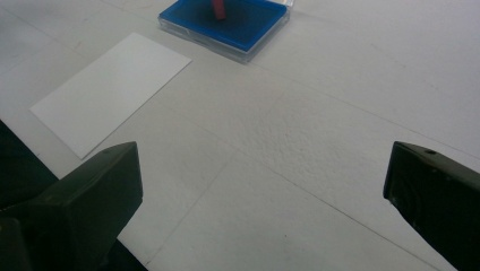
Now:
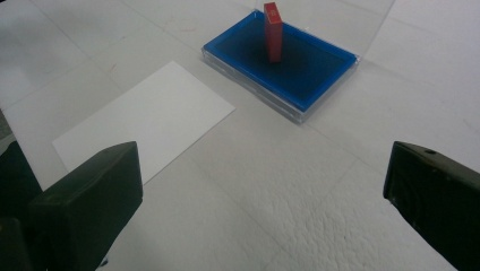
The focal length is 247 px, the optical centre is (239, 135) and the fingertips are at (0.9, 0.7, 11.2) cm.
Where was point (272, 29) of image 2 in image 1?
out of view
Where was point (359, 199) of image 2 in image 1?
[296, 108]
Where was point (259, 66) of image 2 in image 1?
[208, 23]
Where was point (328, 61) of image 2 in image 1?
[264, 13]
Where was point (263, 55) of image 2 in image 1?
[210, 15]
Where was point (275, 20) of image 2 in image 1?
out of view
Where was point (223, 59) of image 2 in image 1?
[177, 22]
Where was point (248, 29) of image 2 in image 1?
out of view
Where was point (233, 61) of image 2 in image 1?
[186, 23]
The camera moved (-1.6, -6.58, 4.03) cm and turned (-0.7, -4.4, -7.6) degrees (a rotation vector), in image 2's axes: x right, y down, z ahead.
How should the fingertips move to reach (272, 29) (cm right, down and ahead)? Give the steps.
Match in image 1: out of view, so can't triangulate
Depth ≈ 20.7 cm
Right of the camera = (x - centre x) · depth / focal length = (272 - 239) · 20.7 / 247 = 2.8 cm
Down from the camera = (y - centre y) · depth / focal length = (29 - 135) · 20.7 / 247 = -8.9 cm
From the fingertips = (right, down, depth) - fingertips = (2.8, -8.9, 20.7) - (0.9, 0.7, 11.2) = (1.9, -9.6, 9.5) cm
Between the fingers? no
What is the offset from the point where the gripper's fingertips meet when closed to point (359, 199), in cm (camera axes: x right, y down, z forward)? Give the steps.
Match in image 1: (296, 108)
Lens distortion: small
With the camera's turn undone = (296, 108) rotated by (0.7, 4.4, 7.6) degrees = (320, 114)
Parallax in y = 114 - 199 = -85 px
Pixels from centre = 114 - 135 = -21 px
Depth = (focal length · move down - pixels from centre · move ahead) / parallax = (247 · (-6.58) - (-21) · 4.03) / (-85) = (-1625.26 - (-84.63)) / (-85) = -1540.63 / (-85) = 18.1 cm
Right of the camera = (x - centre x) · depth / focal length = (359 - 239) · 18.1 / 247 = 8.8 cm
Down from the camera = (y - centre y) · depth / focal length = (199 - 135) · 18.1 / 247 = 4.7 cm
From the fingertips = (right, down, depth) - fingertips = (8.8, 4.7, 18.1) - (0.9, 0.7, 11.2) = (7.9, 4.0, 6.9) cm
Between the fingers? no
